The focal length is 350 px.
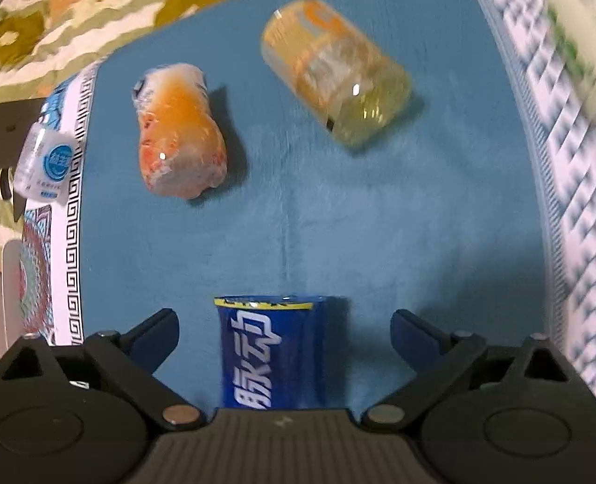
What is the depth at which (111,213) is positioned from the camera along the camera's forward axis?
0.291m

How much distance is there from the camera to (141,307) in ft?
0.886

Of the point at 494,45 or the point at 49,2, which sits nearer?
the point at 494,45

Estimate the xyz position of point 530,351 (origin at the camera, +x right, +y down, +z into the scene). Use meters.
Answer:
(0.061, 0.028, 0.072)

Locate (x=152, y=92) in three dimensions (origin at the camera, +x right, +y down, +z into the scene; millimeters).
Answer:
(-99, -102, 206)

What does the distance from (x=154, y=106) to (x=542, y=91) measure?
0.844 ft

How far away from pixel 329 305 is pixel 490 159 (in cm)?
13.5

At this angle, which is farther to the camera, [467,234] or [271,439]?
[467,234]

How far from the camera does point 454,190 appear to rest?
191 mm

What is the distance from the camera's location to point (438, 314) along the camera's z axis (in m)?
0.190

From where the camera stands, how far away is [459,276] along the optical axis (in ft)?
0.615

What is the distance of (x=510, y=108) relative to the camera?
0.178 meters

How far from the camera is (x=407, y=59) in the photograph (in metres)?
0.203

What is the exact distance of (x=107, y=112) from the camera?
308 millimetres

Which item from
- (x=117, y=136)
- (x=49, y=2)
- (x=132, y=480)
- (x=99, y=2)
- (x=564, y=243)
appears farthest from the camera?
(x=49, y=2)

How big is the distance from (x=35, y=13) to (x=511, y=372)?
1.474 metres

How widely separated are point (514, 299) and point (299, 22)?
7.96 inches

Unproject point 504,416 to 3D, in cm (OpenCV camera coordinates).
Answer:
(3.9, 3.3, 5.1)

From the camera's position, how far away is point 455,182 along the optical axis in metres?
0.191

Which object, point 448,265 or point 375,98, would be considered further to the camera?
point 448,265

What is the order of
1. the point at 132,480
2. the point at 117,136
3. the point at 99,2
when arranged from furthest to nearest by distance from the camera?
the point at 99,2, the point at 117,136, the point at 132,480

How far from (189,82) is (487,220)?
0.702ft

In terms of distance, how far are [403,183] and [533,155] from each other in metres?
0.088
